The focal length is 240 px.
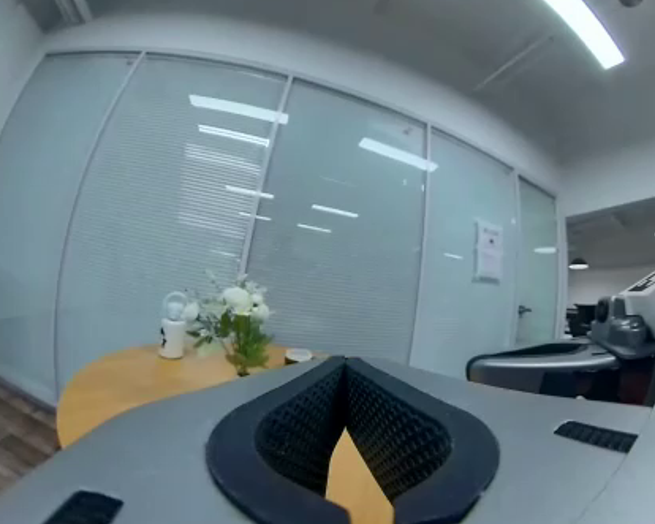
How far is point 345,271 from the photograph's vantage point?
1.35 meters

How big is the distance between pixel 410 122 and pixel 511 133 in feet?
4.43

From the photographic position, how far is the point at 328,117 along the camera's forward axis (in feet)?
4.46

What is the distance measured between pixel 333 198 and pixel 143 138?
116.9 cm

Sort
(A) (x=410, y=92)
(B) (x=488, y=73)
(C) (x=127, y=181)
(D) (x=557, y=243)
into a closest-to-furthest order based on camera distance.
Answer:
(C) (x=127, y=181)
(A) (x=410, y=92)
(B) (x=488, y=73)
(D) (x=557, y=243)

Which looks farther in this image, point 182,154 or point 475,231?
point 475,231

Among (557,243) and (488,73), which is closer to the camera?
(488,73)

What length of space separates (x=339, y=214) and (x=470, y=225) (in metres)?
1.05

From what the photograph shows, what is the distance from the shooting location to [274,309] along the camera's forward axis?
123.8cm

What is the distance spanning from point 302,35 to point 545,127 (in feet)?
10.02

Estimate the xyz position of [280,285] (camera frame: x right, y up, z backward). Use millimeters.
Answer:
(-246, -127, -1251)

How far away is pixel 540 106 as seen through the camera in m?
1.98

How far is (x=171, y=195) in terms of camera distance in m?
1.11

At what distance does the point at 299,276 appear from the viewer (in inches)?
50.40

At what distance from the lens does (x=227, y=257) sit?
1183 mm

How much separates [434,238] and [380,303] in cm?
58.8

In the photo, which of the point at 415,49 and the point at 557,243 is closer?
the point at 415,49

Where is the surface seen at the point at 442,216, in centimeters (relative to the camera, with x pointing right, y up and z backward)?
(80.6, 31.5, -154.9)

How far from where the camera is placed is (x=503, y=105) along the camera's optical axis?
1.84m

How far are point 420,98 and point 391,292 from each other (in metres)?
1.52

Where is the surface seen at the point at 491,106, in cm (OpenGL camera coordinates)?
(163.1, 152.3, -178.6)

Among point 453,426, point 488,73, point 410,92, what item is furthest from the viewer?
point 488,73

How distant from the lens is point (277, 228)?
1259mm
